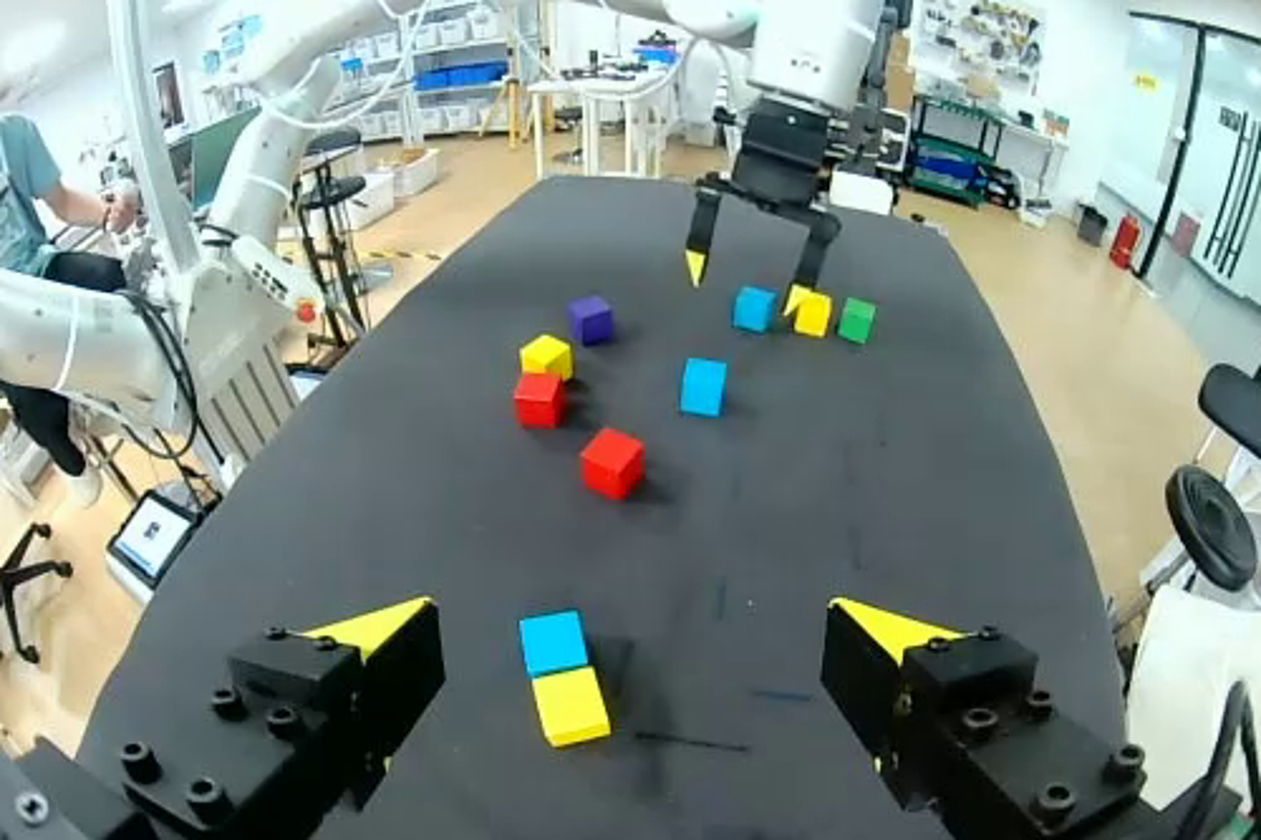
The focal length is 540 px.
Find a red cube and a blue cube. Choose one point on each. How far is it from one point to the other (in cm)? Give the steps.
Red cube: at (616, 457), depth ≈ 33.6 cm
Blue cube: at (553, 639), depth ≈ 24.4 cm
Offset in the image plane ≈ 8.8 cm
Depth offset = 33.6 - 24.4 = 9.2 cm
Total distance = √(offset in the image plane² + depth offset²) = √(8.8² + 9.2²) = 12.7 cm
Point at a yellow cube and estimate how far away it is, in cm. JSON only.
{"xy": [571, 705], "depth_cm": 22.0}
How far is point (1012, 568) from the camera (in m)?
0.30
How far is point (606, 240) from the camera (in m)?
0.64
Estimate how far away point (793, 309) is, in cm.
50.2
